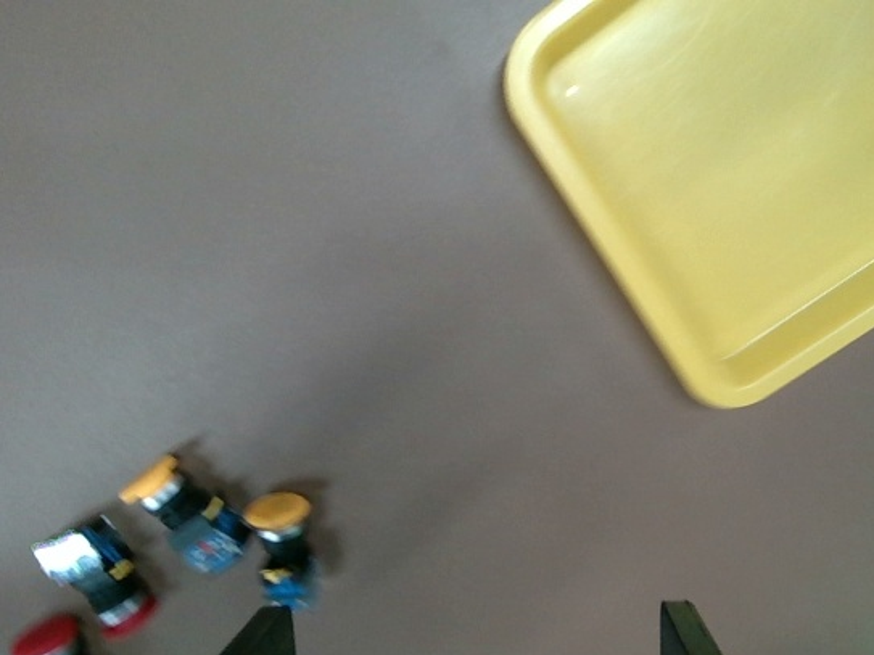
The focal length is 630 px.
Question: Which border of the frame, right or left, lies nearest the orange-yellow cap @ (158, 475)?
Answer: left

Question: Sideways bump of the orange-yellow cap @ (158, 475) with the gripper: leading edge is right or left, camera view?
Answer: left

